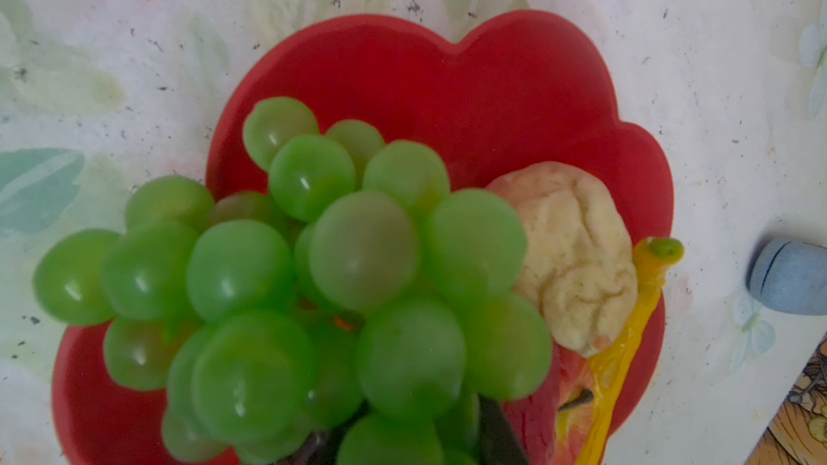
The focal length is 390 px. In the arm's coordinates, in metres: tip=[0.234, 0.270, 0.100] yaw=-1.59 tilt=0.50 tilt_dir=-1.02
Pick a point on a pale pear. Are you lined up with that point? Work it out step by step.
Pale pear: pixel (574, 254)
Where the gripper would land: (330, 257)
Offset right in the picture: about 0.079 m
Offset up in the picture: about 0.013 m
Picture right, in the arm's axes = (cos(yaw), sin(yaw)) = (cos(-1.59), sin(-1.59)) = (-0.019, -1.000)
Picture up, in the arm's axes = (-sin(yaw), cos(yaw)) = (1.000, -0.019)
Move = offset right * picture right + offset up * picture up = 0.079 * (-0.019, -1.000) + 0.013 * (1.000, -0.019) = (0.011, -0.079) m
Target = tip + move = (0.234, 0.270) + (0.011, -0.079) = (0.245, 0.191) m
Length of the move = sqrt(0.011^2 + (-0.079)^2) = 0.080 m
Lined up (within 0.02 m)? 0.080 >= 0.02, so no
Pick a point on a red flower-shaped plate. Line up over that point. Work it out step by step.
Red flower-shaped plate: pixel (476, 91)
Where the gripper would land: (330, 257)
Offset right in the picture: about 0.055 m
Offset up in the picture: about 0.068 m
Picture right, in the arm's axes = (cos(yaw), sin(yaw)) = (cos(-1.59), sin(-1.59)) = (-0.019, -1.000)
Picture up, in the arm's axes = (-sin(yaw), cos(yaw)) = (1.000, -0.019)
Move = offset right * picture right + offset up * picture up = 0.055 * (-0.019, -1.000) + 0.068 * (1.000, -0.019) = (0.067, -0.056) m
Target = tip + move = (0.234, 0.270) + (0.067, -0.056) = (0.301, 0.214) m
Length of the move = sqrt(0.067^2 + (-0.056)^2) = 0.087 m
Lined up before moving (within 0.02 m)? 0.087 >= 0.02, so no
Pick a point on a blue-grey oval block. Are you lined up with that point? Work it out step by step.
Blue-grey oval block: pixel (803, 277)
Where the gripper would land: (330, 257)
Offset right in the picture: about 0.398 m
Offset up in the picture: about -0.077 m
Picture right, in the arm's axes = (cos(yaw), sin(yaw)) = (cos(-1.59), sin(-1.59)) = (-0.019, -1.000)
Picture up, in the arm's axes = (-sin(yaw), cos(yaw)) = (1.000, -0.019)
Move = offset right * picture right + offset up * picture up = 0.398 * (-0.019, -1.000) + (-0.077) * (1.000, -0.019) = (-0.085, -0.397) m
Target = tip + move = (0.234, 0.270) + (-0.085, -0.397) = (0.149, -0.127) m
Length of the move = sqrt((-0.085)^2 + (-0.397)^2) = 0.406 m
Lined up (within 0.02 m)? 0.406 >= 0.02, so no
